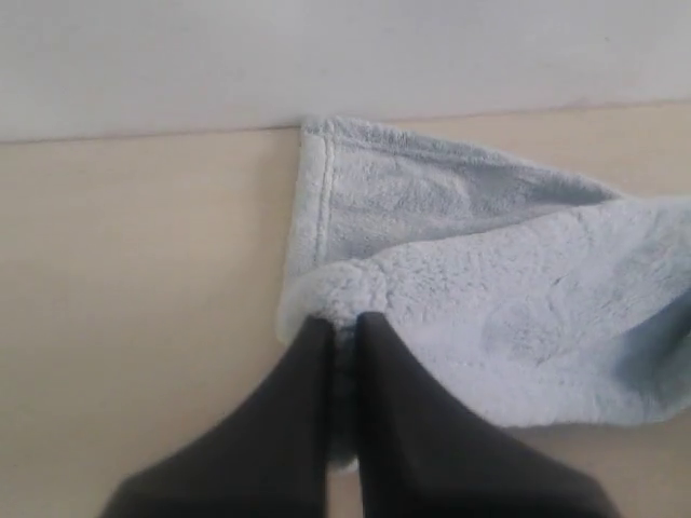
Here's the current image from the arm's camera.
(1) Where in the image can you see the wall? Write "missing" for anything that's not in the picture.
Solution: <323, 53>
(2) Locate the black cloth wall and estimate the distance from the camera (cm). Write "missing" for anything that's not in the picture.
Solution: missing
